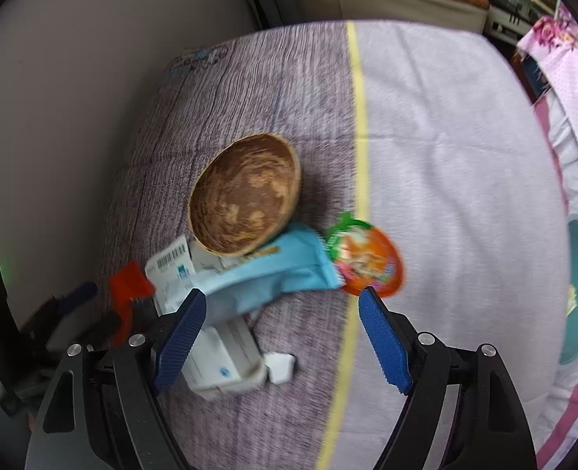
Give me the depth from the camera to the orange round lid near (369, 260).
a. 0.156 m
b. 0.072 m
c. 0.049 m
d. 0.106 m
a
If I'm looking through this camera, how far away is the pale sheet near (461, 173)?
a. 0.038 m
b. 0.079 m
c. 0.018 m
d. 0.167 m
d
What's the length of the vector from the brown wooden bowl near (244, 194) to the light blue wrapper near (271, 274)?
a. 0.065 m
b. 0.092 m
b
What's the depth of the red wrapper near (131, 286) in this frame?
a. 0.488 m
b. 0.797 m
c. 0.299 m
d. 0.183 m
d
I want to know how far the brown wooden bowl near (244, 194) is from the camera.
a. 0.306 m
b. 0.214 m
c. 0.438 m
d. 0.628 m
b
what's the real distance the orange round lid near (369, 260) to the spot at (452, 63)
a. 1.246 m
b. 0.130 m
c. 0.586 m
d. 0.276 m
d
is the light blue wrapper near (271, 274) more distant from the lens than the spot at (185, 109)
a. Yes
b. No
b
